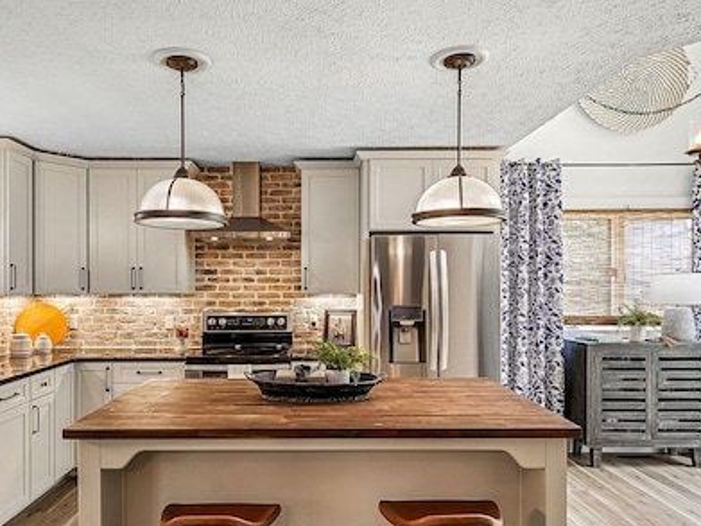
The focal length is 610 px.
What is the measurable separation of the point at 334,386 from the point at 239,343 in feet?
8.91

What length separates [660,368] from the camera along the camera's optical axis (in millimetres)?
5130

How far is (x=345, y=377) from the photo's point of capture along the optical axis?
2.72m

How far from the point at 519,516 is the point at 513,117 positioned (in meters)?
2.42

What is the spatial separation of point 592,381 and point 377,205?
7.37 feet

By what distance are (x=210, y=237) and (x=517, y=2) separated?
119 inches

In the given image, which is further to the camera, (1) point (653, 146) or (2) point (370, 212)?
(1) point (653, 146)

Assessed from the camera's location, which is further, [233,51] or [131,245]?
[131,245]

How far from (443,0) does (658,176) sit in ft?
13.3

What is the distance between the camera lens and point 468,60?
289 cm

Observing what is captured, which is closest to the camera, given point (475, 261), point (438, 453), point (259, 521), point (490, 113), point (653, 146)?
point (259, 521)

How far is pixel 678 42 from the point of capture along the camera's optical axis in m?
2.80

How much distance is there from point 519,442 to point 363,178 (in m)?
2.86

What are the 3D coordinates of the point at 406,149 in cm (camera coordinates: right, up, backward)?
(41, 85, -470)

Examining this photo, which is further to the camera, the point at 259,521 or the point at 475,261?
the point at 475,261

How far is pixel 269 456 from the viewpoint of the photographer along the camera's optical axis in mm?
2460

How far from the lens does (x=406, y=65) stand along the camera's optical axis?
2978 millimetres

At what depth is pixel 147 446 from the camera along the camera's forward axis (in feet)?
6.97

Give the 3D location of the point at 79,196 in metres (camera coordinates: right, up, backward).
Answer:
(-2.20, 0.54, -4.84)

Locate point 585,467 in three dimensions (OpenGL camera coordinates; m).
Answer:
(1.86, -1.64, -5.02)

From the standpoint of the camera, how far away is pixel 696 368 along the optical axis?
515 centimetres

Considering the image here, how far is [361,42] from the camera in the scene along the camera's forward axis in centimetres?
269

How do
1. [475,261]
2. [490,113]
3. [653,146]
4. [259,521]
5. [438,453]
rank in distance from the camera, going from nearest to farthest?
[259,521] → [438,453] → [490,113] → [475,261] → [653,146]
